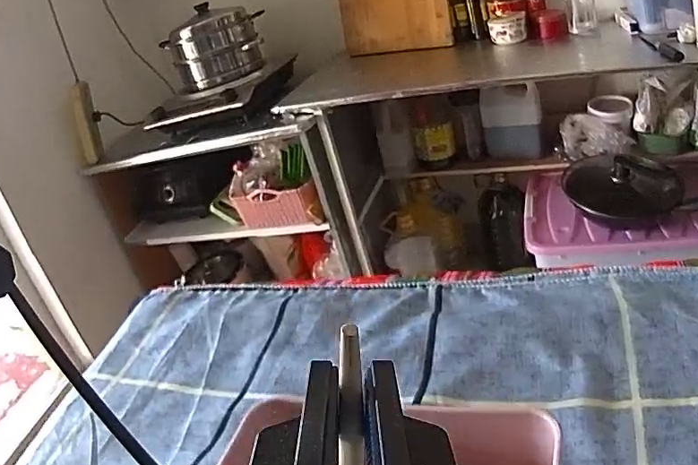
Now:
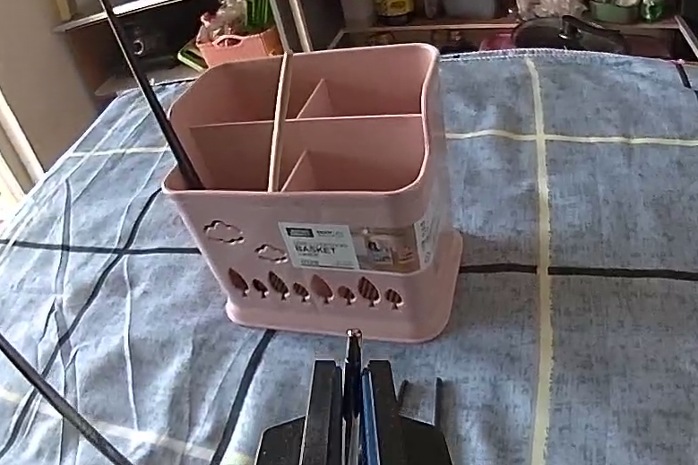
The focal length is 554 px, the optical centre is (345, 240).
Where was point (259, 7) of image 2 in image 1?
[294, 158]
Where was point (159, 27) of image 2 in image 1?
[190, 173]
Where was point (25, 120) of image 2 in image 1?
[52, 269]
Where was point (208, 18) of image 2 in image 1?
[241, 167]
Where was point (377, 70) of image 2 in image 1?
[475, 433]
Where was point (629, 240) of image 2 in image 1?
out of view
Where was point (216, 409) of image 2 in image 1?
out of view
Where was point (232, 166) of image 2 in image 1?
out of view
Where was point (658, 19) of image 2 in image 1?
out of view
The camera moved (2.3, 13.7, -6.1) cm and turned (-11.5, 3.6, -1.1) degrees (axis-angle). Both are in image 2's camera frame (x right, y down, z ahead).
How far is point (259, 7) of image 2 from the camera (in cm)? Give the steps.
Match in image 1: (294, 158)
Lens distortion: too large to triangulate
Estimated depth ≈ 133.1 cm
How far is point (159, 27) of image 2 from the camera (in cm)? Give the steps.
Match in image 1: (190, 173)
Lens distortion: too large to triangulate
Estimated depth ≈ 149.4 cm
